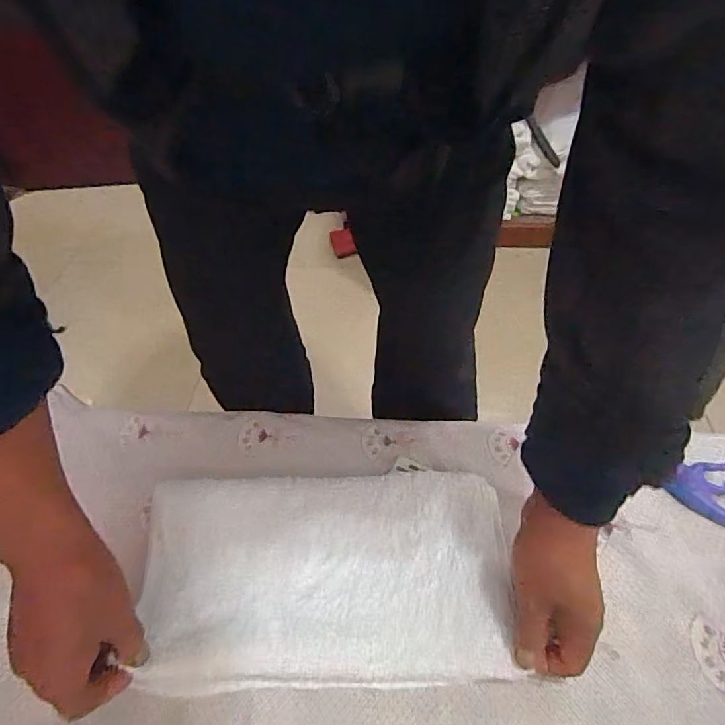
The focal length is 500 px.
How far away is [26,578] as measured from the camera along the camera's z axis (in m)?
0.350

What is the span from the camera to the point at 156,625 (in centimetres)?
43.2

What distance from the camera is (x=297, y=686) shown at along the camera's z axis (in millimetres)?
425

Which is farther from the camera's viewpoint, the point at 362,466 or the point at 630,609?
the point at 362,466

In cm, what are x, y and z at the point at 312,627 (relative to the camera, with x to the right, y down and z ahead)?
(-4.3, 22.8, 43.0)

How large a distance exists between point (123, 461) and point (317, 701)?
356 mm

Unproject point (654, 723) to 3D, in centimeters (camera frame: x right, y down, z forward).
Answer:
(23.1, 28.6, 39.6)

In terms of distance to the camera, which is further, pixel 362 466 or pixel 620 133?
pixel 362 466

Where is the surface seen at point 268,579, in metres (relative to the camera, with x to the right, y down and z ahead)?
(-0.086, 0.198, 0.457)

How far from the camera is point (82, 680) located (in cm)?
35.6

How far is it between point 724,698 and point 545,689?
0.139m

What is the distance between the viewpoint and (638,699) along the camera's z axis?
1.336ft

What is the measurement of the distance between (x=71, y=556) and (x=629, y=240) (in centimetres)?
41.1

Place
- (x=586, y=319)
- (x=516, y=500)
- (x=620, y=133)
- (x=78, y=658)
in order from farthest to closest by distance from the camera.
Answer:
(x=516, y=500) → (x=78, y=658) → (x=586, y=319) → (x=620, y=133)

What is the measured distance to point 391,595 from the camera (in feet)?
1.466

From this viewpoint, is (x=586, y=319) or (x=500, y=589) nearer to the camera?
(x=586, y=319)

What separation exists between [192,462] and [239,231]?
28.3 cm

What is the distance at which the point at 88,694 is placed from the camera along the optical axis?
0.364 metres

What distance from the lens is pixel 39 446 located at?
33.4cm

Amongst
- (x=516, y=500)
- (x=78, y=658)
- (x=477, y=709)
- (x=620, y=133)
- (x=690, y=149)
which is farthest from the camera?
(x=516, y=500)

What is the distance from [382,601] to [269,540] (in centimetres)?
12.0

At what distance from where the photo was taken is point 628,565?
1.551ft

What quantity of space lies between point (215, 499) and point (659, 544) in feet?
1.419
